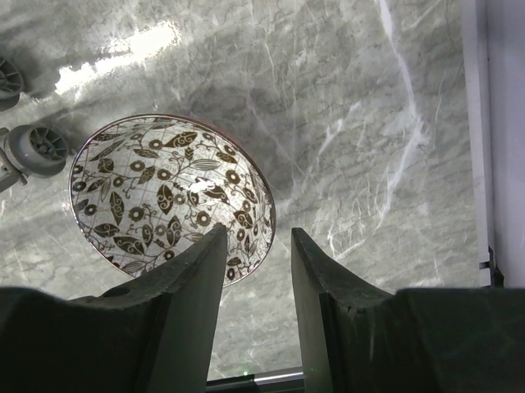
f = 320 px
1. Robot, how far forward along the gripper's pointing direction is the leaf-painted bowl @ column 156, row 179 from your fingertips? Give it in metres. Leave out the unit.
0.068
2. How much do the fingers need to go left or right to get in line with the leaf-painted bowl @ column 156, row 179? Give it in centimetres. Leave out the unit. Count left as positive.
+7.3
